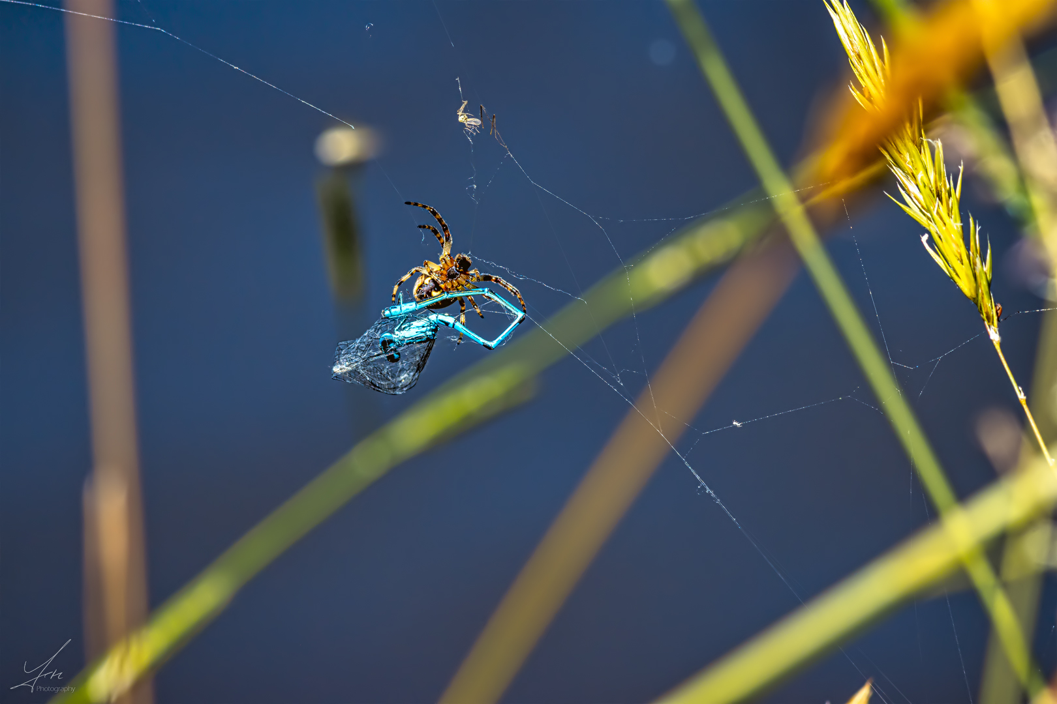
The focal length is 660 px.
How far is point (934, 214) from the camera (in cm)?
4.1
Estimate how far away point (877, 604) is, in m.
0.045
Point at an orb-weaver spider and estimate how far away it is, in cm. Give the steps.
Pixel: (448, 274)
Edges: (404, 204), (525, 310)
Size in the image = sqrt((525 - 404)**2 + (310 - 204)**2) = 161 px
Physical size ~ 1.9 cm
Distance = focal length * physical size / size in the image = 660 * 1.9 / 161 = 7.8 cm
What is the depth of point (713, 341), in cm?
7.7
